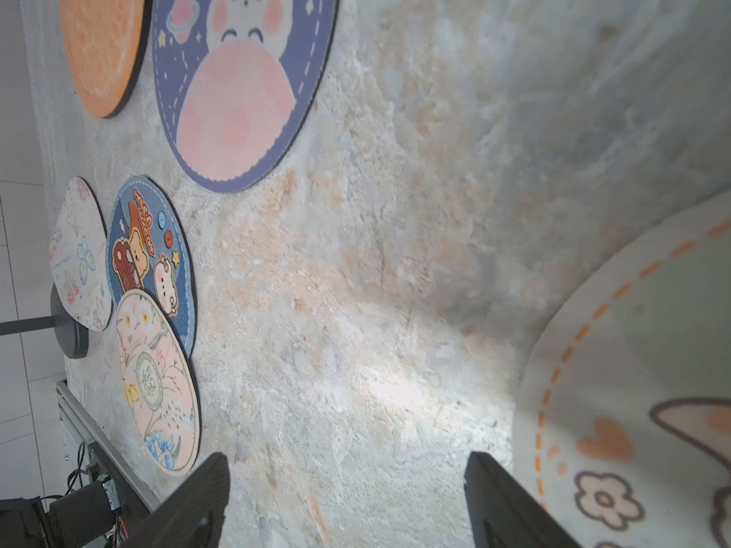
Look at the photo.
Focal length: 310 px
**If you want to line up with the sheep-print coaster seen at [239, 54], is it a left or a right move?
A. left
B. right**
A

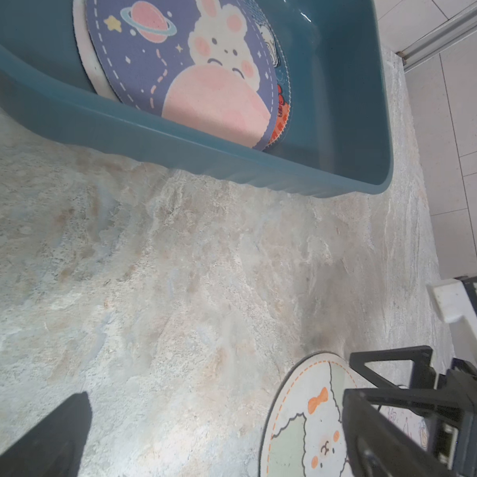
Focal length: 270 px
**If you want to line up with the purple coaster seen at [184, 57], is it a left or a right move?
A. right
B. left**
B

